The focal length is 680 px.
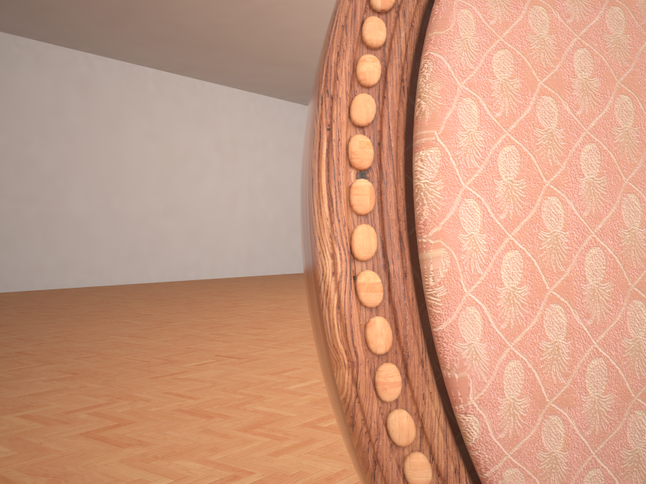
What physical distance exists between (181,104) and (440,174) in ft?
44.2

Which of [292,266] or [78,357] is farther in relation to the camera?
[292,266]

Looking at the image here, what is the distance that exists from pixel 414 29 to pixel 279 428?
8.38 ft

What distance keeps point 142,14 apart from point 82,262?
4.27 meters

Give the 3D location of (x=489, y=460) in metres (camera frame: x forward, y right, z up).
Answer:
(0.20, 0.05, -0.07)

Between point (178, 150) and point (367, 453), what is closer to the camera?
point (367, 453)

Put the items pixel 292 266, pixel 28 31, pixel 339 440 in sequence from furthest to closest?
1. pixel 292 266
2. pixel 28 31
3. pixel 339 440

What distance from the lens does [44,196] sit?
1084 cm

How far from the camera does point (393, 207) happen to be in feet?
0.69

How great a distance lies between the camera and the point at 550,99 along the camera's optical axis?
213 millimetres

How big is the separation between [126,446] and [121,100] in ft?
34.6

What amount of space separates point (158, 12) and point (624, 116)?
1014 centimetres

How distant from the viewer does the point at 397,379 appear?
0.67 ft

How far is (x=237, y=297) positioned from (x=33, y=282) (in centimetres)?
384

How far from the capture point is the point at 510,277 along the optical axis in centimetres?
20

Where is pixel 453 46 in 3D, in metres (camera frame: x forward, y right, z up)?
(0.22, 0.04, 0.06)

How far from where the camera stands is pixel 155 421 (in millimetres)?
2765

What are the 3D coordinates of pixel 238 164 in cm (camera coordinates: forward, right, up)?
(1436, -180, 165)

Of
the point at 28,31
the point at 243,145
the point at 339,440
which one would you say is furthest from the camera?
the point at 243,145

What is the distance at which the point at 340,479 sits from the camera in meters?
2.07

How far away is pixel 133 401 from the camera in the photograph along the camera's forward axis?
310 centimetres

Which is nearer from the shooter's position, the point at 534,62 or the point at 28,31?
the point at 534,62

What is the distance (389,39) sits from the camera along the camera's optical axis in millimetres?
223
